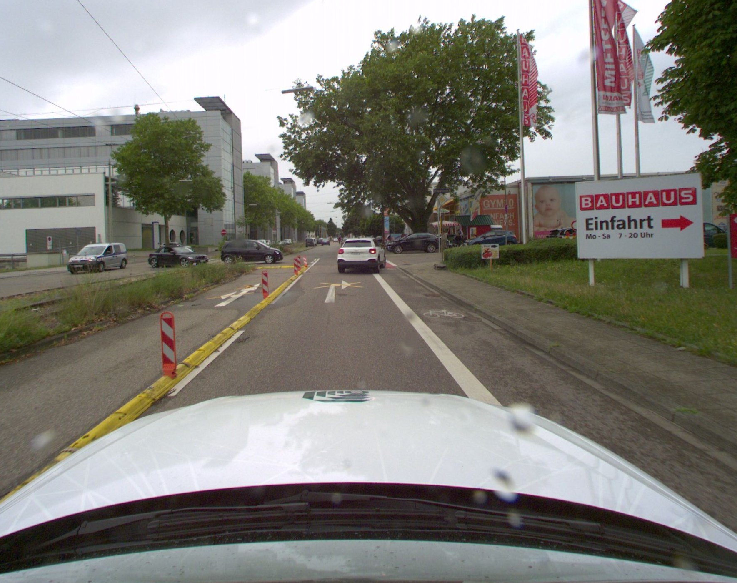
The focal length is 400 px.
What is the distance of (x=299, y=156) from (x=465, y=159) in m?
14.6

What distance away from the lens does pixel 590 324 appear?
683 centimetres

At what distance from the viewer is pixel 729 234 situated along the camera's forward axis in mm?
9968

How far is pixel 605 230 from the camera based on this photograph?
10953 millimetres

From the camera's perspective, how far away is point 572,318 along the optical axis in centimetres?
726

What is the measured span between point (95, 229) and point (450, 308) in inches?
1989

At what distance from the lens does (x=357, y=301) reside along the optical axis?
10.3 m

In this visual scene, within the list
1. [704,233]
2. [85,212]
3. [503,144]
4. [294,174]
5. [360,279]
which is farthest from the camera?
[85,212]

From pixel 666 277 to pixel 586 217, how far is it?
3177mm

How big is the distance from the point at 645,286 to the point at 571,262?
6085 mm

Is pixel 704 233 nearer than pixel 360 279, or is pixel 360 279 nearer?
pixel 704 233

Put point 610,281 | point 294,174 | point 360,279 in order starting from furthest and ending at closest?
point 294,174
point 360,279
point 610,281

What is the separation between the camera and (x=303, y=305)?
31.1 feet

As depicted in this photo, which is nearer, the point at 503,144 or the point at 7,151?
the point at 503,144

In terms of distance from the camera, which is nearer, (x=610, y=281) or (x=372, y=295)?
(x=372, y=295)

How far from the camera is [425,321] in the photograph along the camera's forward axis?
7.89 m

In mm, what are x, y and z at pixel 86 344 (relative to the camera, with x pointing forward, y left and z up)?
(6397, 4648, -867)

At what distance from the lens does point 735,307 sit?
7366 mm

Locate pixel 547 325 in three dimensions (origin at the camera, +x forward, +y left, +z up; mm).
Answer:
(6905, -2822, -492)

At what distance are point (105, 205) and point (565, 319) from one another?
174 ft

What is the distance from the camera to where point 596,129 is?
51.4 feet

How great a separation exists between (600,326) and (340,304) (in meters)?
5.27

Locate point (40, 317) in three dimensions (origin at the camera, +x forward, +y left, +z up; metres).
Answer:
(6.59, 5.68, -0.47)
